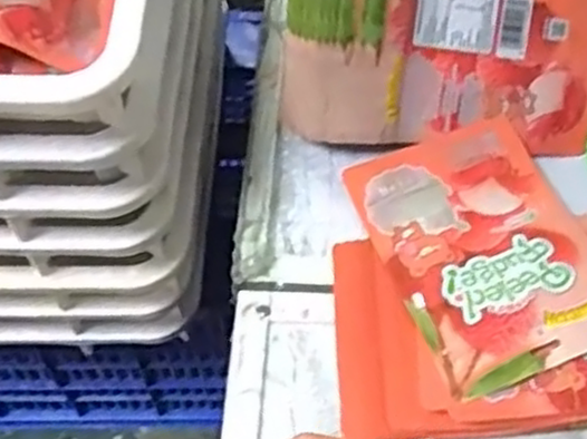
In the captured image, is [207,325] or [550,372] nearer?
[550,372]

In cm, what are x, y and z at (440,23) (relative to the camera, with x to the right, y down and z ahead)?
(12.5, -16.6, 66.0)

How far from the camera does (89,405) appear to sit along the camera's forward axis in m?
1.184

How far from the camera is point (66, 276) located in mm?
703

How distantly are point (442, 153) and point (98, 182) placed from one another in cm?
28.3

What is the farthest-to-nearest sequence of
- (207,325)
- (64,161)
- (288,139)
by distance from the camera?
(207,325) → (288,139) → (64,161)

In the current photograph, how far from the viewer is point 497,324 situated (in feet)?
1.874

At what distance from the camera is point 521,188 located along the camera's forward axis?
0.653 m

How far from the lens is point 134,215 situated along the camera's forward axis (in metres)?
0.653

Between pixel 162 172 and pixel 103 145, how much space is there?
0.077 m

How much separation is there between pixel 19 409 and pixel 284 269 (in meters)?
0.693

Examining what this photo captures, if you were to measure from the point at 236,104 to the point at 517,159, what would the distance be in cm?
51.2

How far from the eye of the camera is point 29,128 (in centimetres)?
54.6

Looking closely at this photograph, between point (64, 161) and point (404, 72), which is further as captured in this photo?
point (404, 72)

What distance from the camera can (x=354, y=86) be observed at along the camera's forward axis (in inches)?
25.89

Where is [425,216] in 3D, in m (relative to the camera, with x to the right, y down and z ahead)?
(0.108, -0.002, 0.642)

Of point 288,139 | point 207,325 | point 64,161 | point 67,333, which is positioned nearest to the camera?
point 64,161

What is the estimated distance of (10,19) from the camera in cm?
52.2

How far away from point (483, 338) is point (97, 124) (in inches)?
12.22

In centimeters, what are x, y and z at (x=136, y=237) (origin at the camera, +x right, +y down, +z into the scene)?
(-12.5, 1.4, 65.2)

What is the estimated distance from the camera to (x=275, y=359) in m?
0.608

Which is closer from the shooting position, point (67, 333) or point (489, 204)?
point (489, 204)

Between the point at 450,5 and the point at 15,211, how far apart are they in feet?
1.253
